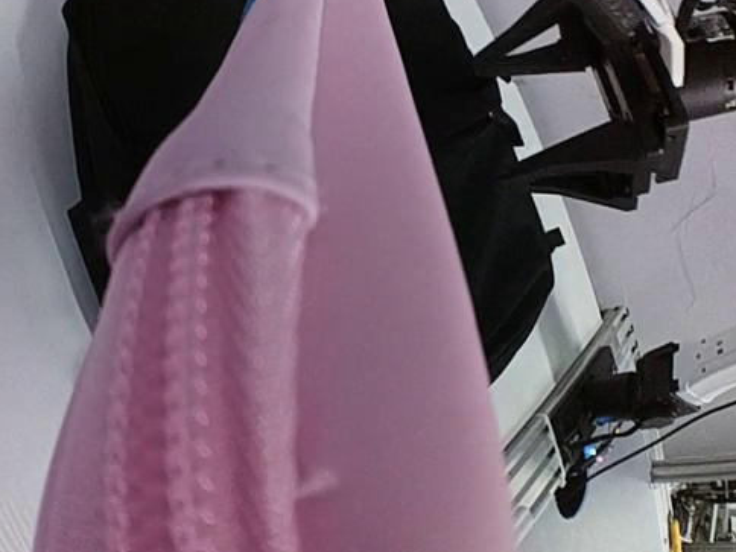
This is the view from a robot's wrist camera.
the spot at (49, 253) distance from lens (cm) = 26.1
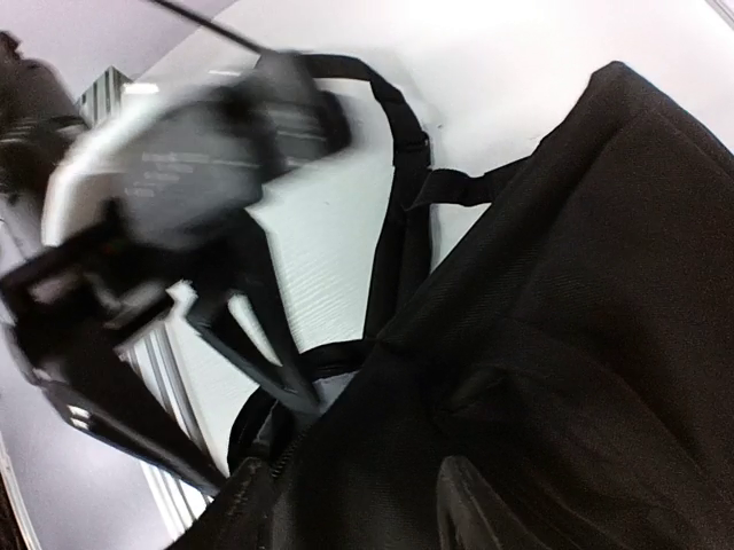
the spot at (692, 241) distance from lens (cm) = 14.7
